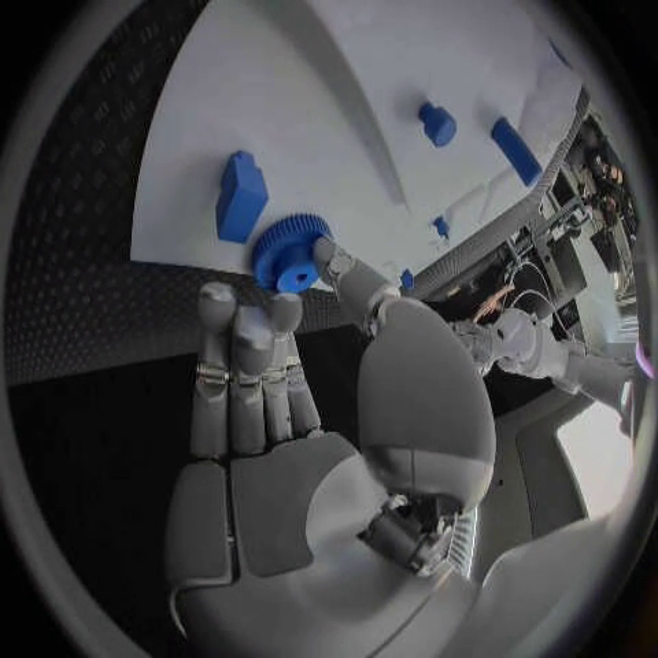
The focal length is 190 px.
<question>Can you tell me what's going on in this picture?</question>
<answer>A grey robotic hand reaches toward a blue gear at the edge of a white surface, with other blue parts scattered nearby.</answer>
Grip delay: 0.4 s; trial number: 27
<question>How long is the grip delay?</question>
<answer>0.4 s</answer>
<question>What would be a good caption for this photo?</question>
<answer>A robot hand reaches for a blue gear among scattered blue parts.</answer>
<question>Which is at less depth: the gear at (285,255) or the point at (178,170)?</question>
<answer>the point at (178,170)</answer>
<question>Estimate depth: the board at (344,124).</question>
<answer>6.4cm</answer>
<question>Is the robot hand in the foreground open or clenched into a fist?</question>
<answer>Open</answer>
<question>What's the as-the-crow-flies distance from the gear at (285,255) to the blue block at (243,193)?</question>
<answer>5.8cm</answer>
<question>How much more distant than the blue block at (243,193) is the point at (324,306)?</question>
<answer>22.5cm</answer>
